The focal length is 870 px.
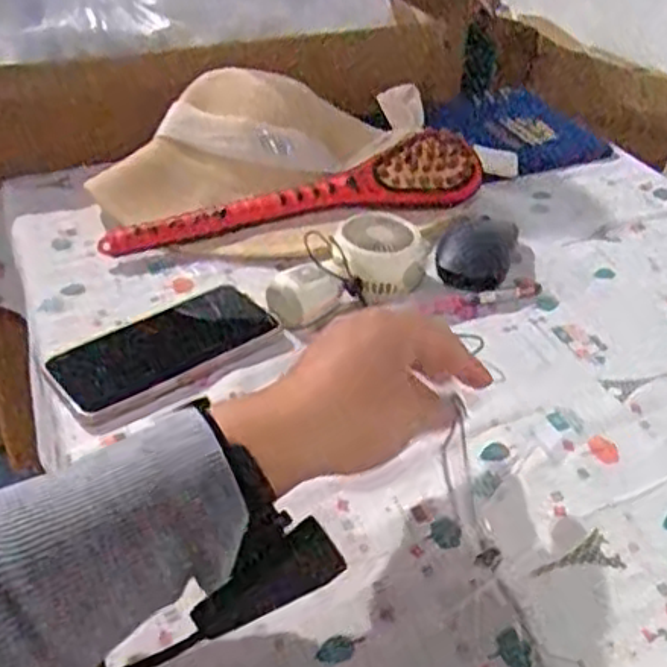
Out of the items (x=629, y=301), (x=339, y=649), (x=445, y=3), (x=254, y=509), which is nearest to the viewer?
(x=254, y=509)

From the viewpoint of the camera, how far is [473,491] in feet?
1.65

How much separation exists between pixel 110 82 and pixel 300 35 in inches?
8.65

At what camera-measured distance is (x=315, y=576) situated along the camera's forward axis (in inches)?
15.74

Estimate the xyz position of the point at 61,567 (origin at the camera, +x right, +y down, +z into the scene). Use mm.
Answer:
(-107, 92, 342)

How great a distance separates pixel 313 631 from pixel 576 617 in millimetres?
132

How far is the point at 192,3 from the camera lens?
0.97 m

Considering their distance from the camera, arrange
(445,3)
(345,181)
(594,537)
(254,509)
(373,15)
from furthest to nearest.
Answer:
1. (445,3)
2. (373,15)
3. (345,181)
4. (594,537)
5. (254,509)

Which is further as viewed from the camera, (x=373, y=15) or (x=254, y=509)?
(x=373, y=15)

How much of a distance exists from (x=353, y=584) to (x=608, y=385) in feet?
0.80

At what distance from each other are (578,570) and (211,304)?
1.076 ft

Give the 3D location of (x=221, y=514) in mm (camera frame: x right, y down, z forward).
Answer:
(-48, 77, 370)

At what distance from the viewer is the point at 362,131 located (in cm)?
86.1

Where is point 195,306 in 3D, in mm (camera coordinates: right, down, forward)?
(-105, -21, 655)

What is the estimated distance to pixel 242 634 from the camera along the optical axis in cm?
43.5

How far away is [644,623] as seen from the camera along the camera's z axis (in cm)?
43.8

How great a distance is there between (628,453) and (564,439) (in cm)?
3.9

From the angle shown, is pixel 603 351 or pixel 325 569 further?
pixel 603 351

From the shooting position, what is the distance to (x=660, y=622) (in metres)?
0.44

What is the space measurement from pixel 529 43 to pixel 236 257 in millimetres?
1058

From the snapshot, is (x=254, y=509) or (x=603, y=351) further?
(x=603, y=351)

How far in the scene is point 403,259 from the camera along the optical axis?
26.13 inches

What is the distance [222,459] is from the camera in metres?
0.37
